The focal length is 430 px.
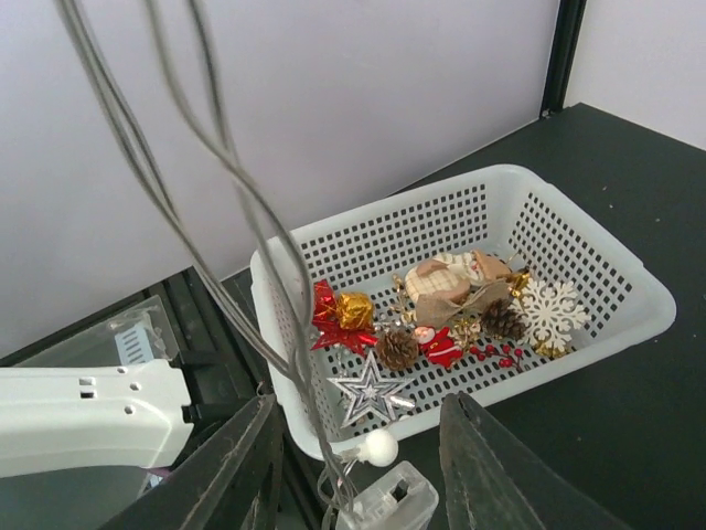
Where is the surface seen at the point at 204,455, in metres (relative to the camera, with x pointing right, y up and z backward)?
(-0.022, -0.029, -0.065)

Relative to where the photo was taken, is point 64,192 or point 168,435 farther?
point 64,192

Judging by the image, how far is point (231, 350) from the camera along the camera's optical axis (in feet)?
1.730

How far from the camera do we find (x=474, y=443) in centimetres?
7.0

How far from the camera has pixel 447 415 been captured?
9.2 cm

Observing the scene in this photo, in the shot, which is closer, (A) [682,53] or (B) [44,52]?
(B) [44,52]

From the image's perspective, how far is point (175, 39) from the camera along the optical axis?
0.459m

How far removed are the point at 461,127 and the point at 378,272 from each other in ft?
1.198

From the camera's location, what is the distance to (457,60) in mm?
669

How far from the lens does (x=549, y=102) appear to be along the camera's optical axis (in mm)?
828

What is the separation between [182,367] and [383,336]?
0.708 feet

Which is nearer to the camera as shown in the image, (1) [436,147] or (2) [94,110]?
(2) [94,110]

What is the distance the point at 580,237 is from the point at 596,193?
22.6 cm

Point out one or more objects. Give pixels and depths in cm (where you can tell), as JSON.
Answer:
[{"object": "white box", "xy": [386, 502]}, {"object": "white perforated plastic basket", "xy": [364, 236], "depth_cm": 52.0}]

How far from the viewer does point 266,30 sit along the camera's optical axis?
19.67 inches

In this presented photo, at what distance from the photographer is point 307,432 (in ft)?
1.106

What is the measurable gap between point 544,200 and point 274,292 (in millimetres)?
319

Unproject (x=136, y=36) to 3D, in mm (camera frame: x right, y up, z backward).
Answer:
(-219, 236, -440)
